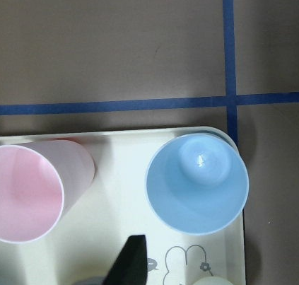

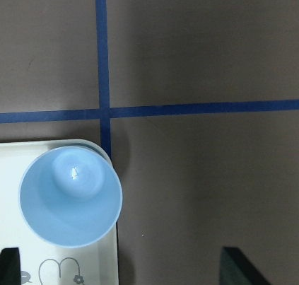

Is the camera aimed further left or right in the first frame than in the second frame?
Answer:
Left
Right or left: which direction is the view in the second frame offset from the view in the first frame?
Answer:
Right
